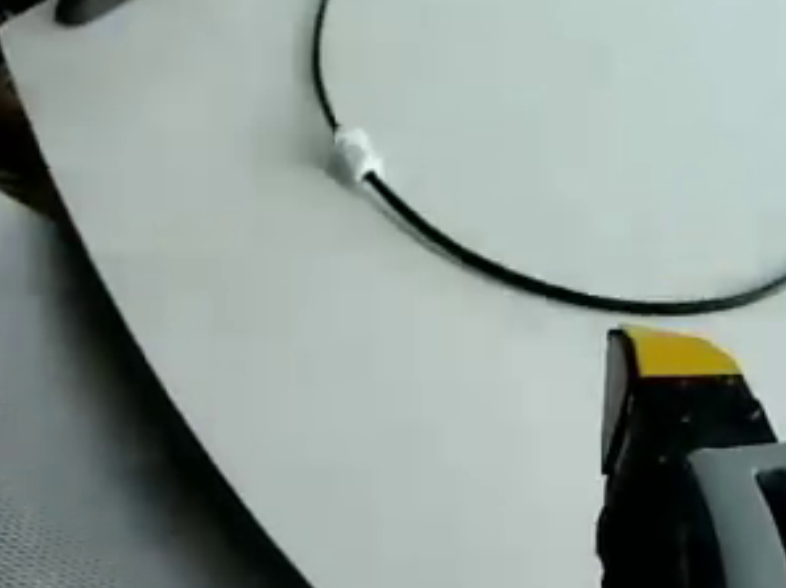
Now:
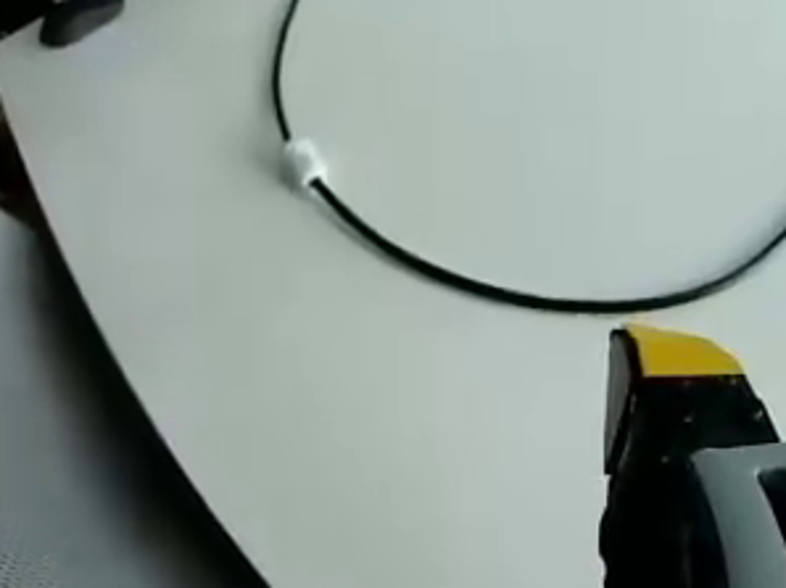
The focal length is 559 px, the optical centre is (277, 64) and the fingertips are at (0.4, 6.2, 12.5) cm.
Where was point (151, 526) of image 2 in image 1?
[180, 520]
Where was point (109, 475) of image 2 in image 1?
[136, 469]
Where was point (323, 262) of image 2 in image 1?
[377, 260]
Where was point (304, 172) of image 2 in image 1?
[357, 165]
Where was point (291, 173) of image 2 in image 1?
[341, 166]
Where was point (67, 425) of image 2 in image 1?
[91, 419]
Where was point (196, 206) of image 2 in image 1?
[234, 199]
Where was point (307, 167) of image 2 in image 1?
[359, 159]
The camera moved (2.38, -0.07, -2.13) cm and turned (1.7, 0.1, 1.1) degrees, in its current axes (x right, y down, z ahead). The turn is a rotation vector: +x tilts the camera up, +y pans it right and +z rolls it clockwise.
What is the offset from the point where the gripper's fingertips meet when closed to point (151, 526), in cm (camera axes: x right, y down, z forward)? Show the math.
Match in image 1: (180, 520)
Lens distortion: too large to triangulate
Estimated depth ≈ 18.6 cm
Right of the camera ≈ -5.7 cm
Down from the camera ≈ 21.1 cm
From the fingertips = (right, down, depth) - fingertips = (-5.7, 21.1, 18.6) - (0.4, 6.2, 12.5) = (-6.1, 14.9, 6.1) cm
If I closed now, would that point be between the fingertips? no
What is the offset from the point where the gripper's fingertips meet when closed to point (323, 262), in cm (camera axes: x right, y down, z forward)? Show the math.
Match in image 1: (377, 260)
Lens distortion: small
Without the rotation = (377, 260) rotated by (-1.7, -0.1, -1.1) degrees = (381, 277)
Disparity in x = 381 - 323 = 58 px
Pixels from centre = 381 - 277 = 104 px
Depth = (focal length * move right - pixels from centre * move ahead) / disparity = (559 * 2.38 - 104 * (-2.13)) / 58 = (1330.42 - (-221.52)) / 58 = 1551.94 / 58 = 26.8 cm
Right of the camera ≈ 2.3 cm
Down from the camera ≈ 9.9 cm
From the fingertips = (right, down, depth) - fingertips = (2.3, 9.9, 26.8) - (0.4, 6.2, 12.5) = (1.9, 3.7, 14.3) cm
If I closed now, would that point be between the fingertips? no
